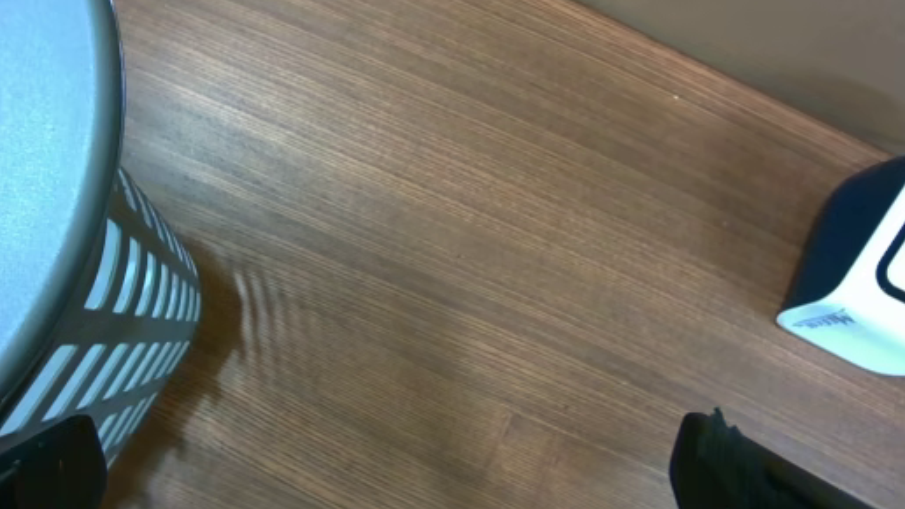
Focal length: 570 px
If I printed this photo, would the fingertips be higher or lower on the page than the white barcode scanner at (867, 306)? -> lower
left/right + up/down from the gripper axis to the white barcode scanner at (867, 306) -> right: 10.8 inches, then down: 4.0 inches
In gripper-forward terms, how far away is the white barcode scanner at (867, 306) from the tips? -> 8.0 inches
